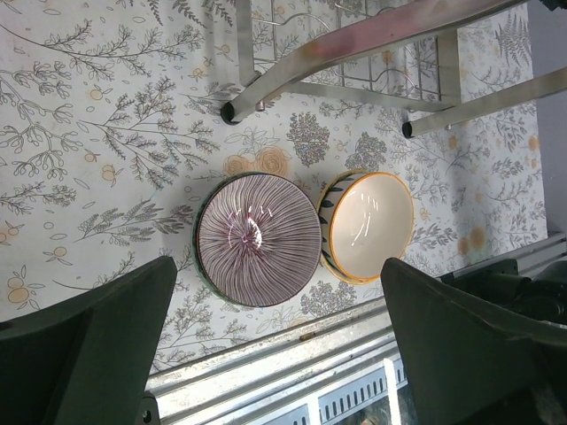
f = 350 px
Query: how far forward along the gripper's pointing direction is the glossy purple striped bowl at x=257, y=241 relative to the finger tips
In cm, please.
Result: 11.6
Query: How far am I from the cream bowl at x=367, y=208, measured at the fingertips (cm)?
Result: 25.3
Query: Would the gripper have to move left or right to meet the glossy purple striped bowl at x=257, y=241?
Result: left
